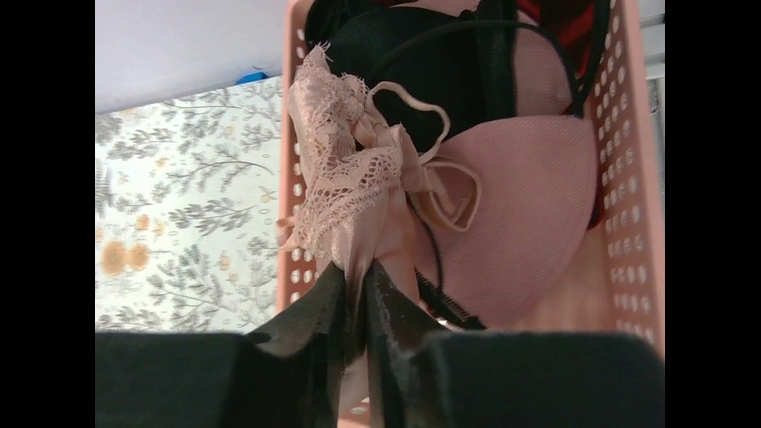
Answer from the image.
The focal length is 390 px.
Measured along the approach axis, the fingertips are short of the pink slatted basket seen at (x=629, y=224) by 4.4 cm.
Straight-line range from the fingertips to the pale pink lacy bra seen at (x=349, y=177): 3.6 cm.
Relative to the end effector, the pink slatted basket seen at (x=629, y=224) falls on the right.
